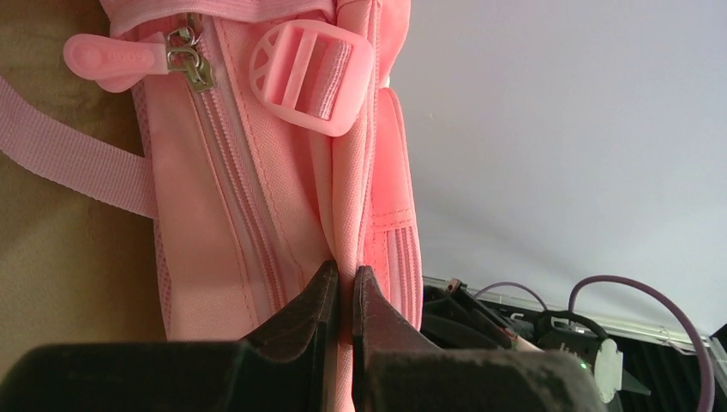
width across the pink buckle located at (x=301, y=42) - 41mm
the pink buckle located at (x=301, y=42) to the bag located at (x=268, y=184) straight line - 50mm
